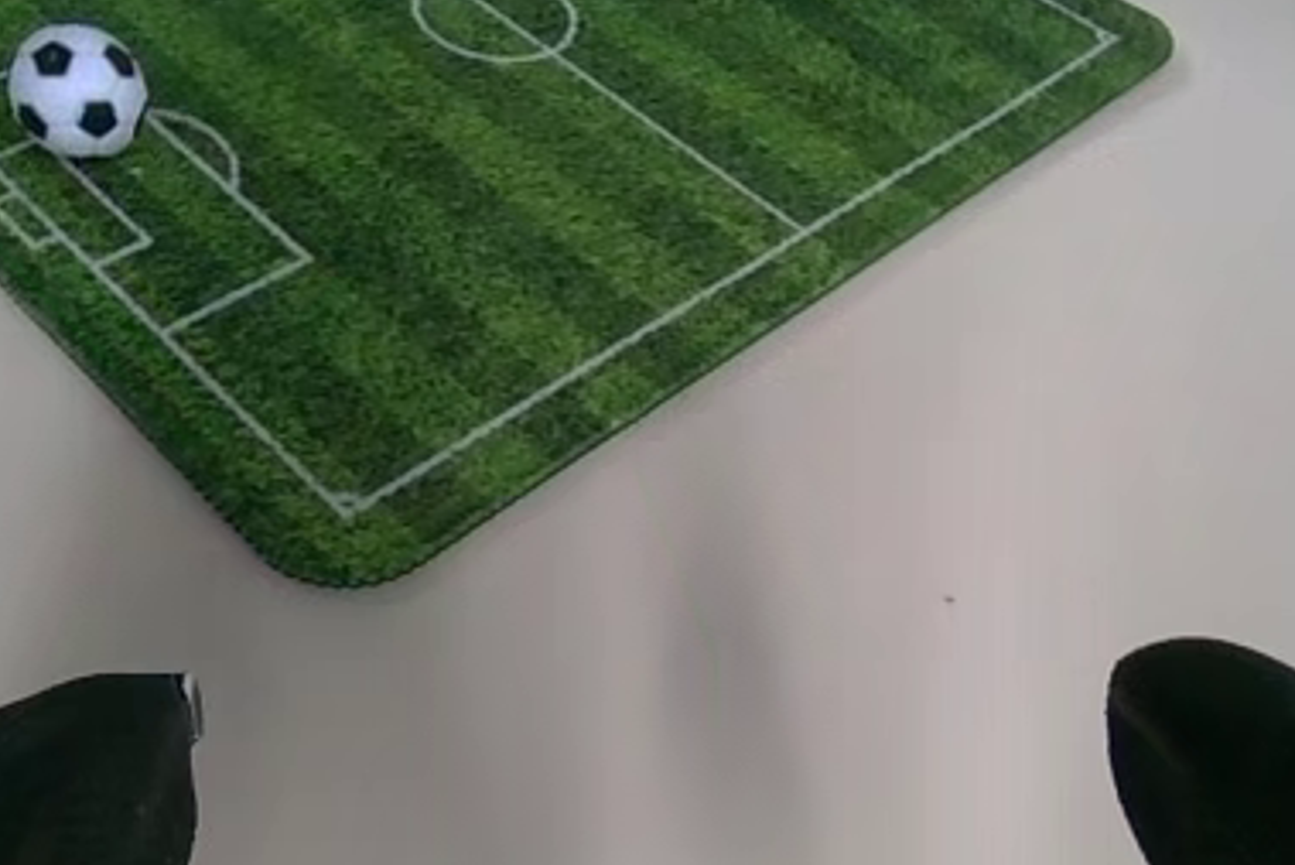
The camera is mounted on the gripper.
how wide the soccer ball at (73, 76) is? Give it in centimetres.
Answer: 2.5 cm
